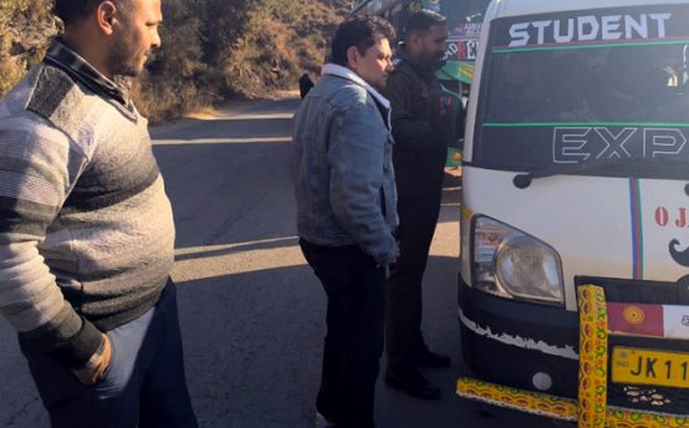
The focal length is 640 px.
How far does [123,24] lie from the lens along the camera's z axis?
181cm

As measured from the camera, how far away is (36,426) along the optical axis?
330cm

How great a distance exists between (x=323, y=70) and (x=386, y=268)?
94 centimetres

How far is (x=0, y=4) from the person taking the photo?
1557cm

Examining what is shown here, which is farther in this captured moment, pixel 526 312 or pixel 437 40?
pixel 437 40

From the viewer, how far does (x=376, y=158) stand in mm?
2602

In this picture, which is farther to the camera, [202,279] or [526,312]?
[202,279]

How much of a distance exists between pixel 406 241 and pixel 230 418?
1.32 metres

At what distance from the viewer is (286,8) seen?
39553 millimetres

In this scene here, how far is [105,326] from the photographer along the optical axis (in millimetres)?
1851

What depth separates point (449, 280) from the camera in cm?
550

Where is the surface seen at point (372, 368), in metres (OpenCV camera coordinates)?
(0.12, 0.69, 2.85)

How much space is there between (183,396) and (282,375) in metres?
1.65

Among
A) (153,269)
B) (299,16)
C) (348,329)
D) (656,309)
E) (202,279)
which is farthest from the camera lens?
(299,16)

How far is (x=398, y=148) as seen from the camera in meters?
3.50

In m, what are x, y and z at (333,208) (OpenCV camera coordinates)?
(-0.04, -0.02, 2.63)

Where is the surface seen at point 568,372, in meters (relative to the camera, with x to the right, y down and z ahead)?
(0.89, 0.63, 2.55)

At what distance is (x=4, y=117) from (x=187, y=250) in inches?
195

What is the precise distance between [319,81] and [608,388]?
1.73m

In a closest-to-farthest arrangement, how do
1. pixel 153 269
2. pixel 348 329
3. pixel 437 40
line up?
pixel 153 269, pixel 348 329, pixel 437 40

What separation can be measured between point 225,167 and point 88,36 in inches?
394

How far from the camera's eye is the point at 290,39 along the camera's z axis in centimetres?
4806

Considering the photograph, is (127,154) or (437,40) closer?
(127,154)
